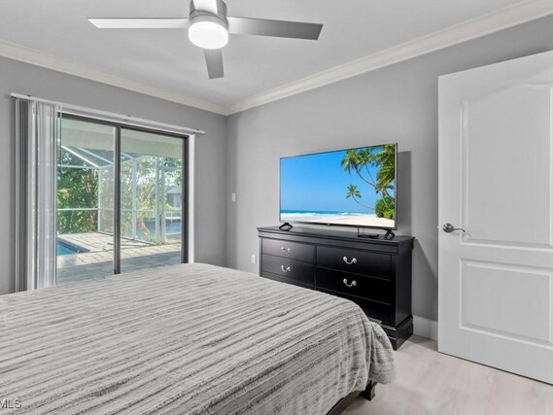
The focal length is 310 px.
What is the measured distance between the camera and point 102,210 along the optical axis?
133 inches

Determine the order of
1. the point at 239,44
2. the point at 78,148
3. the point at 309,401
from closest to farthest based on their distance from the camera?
1. the point at 309,401
2. the point at 239,44
3. the point at 78,148

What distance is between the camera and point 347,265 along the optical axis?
8.99 feet

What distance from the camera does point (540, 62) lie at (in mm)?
2053

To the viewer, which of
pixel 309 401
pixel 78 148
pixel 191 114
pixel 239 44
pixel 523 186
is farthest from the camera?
pixel 191 114

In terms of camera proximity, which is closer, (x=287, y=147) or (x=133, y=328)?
(x=133, y=328)

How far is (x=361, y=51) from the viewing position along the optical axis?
2844mm

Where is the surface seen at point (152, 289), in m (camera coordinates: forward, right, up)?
(1.85, -0.76, -0.50)

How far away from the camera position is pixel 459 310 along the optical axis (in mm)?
2362

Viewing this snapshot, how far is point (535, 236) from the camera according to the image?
6.84 feet

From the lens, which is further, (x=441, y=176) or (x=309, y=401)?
(x=441, y=176)

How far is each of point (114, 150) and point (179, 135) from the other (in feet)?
2.88

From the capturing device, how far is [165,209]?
13.1 feet

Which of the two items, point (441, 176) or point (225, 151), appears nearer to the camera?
point (441, 176)

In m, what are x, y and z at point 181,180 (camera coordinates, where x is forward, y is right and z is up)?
(4.11, -1.29, 0.37)

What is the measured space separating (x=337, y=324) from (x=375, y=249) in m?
1.23

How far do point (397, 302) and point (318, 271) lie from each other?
0.74 meters

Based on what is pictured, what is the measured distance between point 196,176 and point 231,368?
3.35 meters

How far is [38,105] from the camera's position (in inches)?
107

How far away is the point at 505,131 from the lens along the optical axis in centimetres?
218

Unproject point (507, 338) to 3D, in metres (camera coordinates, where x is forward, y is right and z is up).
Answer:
(2.18, 1.58, -0.90)

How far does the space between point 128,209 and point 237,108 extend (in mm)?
1984

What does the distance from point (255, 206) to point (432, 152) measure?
7.30ft
